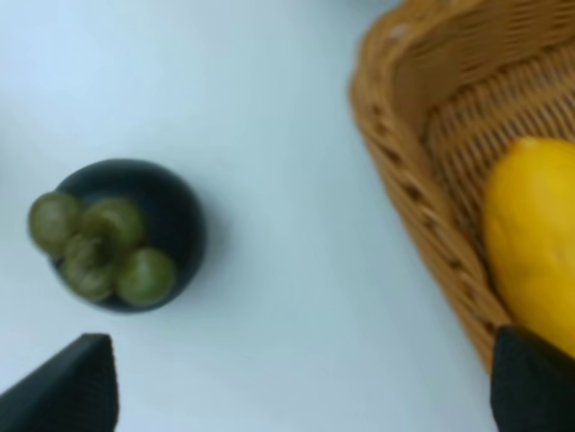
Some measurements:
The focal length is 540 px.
How far ahead along the tool axis is the mangosteen at 112,234 from the TCP?
(A) 3.7 cm
(B) 5.7 cm
(C) 8.6 cm
Answer: C
How far is the yellow mango at 535,244 in front of your fingers, counting only the direction they point?
(A) 4.5 cm
(B) 2.1 cm
(C) 9.5 cm
(D) 1.0 cm
Answer: C
Left or right of the gripper: the mangosteen at 112,234?
(A) right
(B) left
Answer: B
how much left or right till im lined up with the yellow mango at 535,244
(A) right by 9.2 cm
(B) left by 9.2 cm
Answer: A
